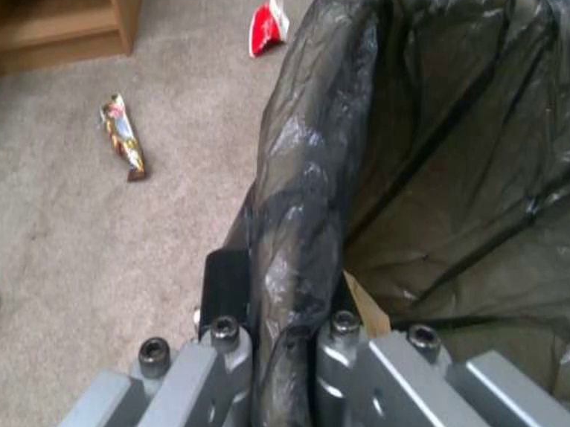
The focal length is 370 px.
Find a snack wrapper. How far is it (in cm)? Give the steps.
Position in the image: (113, 112)
Endpoints: (109, 101), (137, 179)
Size in the image = sqrt((137 - 109)^2 + (179 - 101)^2) = 83 px
Real size: about 17.9 cm
Distance from the camera = focal length * real size / size in the image = 370 * 17.9 / 83 = 79.8 cm
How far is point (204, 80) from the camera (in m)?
0.86
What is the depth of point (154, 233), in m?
0.65
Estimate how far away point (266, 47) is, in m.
0.90
